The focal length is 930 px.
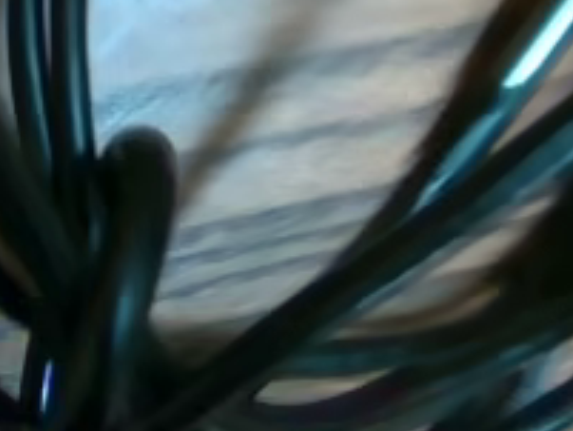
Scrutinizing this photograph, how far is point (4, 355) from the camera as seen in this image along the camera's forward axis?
0.125m

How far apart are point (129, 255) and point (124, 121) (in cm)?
4.2

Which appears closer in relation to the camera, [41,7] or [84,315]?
[84,315]

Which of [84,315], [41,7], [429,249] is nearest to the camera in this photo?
[84,315]

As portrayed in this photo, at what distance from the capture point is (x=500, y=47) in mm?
147

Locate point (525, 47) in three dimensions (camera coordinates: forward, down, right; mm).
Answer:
(146, -25, 35)

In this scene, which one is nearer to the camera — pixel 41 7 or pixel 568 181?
pixel 41 7

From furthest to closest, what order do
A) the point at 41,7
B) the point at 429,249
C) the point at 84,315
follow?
the point at 429,249
the point at 41,7
the point at 84,315

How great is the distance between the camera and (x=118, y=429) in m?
0.091

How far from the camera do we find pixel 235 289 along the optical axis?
0.447ft

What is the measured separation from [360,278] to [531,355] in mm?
33

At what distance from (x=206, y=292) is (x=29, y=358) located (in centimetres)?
3.0

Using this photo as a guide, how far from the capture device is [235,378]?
4.39 inches

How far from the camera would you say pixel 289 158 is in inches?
5.38

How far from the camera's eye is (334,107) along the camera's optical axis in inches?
5.44

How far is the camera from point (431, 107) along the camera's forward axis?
144mm

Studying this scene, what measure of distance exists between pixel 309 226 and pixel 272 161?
0.011 meters

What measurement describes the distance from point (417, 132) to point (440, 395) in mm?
38

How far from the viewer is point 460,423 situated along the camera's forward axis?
145mm

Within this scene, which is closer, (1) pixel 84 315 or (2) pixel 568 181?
(1) pixel 84 315

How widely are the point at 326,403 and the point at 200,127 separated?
0.144ft

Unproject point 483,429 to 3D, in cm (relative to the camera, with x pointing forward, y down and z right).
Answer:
(14.5, 3.1, 2.7)

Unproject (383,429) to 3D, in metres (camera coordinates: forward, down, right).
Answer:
(0.141, 0.031, 0.013)
